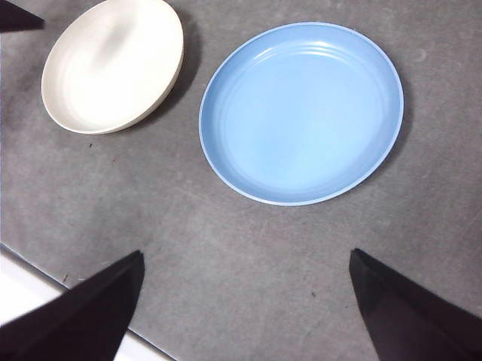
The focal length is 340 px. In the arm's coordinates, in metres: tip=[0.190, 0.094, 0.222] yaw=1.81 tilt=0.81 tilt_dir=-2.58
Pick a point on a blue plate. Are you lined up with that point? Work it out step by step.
Blue plate: at (302, 113)
Going straight down, the gripper lands at: (317, 296)
Error right in the image ~ -0.002 m
Error up in the image ~ 0.182 m
Image right, in the arm's axes = (cos(yaw), sin(yaw)) = (cos(1.81), sin(1.81)) = (-0.237, 0.972)
Image up, in the arm's axes = (-sin(yaw), cos(yaw)) = (-0.972, -0.237)
Move = error right * image right + error up * image up = -0.002 * (-0.237, 0.972) + 0.182 * (-0.972, -0.237) = (-0.176, -0.045) m
Goal = tip + move = (0.190, 0.094) + (-0.176, -0.045) = (0.014, 0.049) m
Length of the move = sqrt((-0.176)**2 + (-0.045)**2) = 0.182 m
Lined up (within 0.02 m)? 0.182 >= 0.02, so no
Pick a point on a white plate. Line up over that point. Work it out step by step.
White plate: at (112, 64)
Going straight down, the gripper lands at: (317, 296)
Error right in the image ~ -0.243 m
Error up in the image ~ 0.289 m
Image right, in the arm's axes = (cos(yaw), sin(yaw)) = (cos(1.81), sin(1.81)) = (-0.237, 0.972)
Image up, in the arm's axes = (-sin(yaw), cos(yaw)) = (-0.972, -0.237)
Move = error right * image right + error up * image up = -0.243 * (-0.237, 0.972) + 0.289 * (-0.972, -0.237) = (-0.223, -0.305) m
Goal = tip + move = (0.190, 0.094) + (-0.223, -0.305) = (-0.033, -0.211) m
Length of the move = sqrt((-0.223)**2 + (-0.305)**2) = 0.378 m
Lined up before the move (within 0.02 m)? 0.378 >= 0.02, so no
